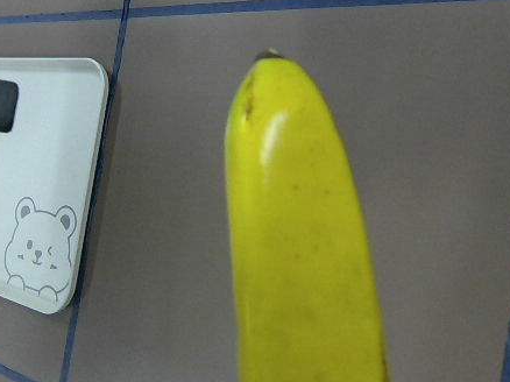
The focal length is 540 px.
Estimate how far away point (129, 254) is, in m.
0.518
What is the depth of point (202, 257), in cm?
47.5
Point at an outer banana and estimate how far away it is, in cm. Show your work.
Pixel: (312, 366)
Edge pixels: (233, 262), (368, 251)
Size in the image = √((368 − 233)² + (262 − 251)²) = 135 px
Real size ≈ 3.2 cm
Distance from the camera = focal length × real size / size in the image = 540 × 3.2 / 135 = 12.8 cm
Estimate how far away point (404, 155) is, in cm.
39.4
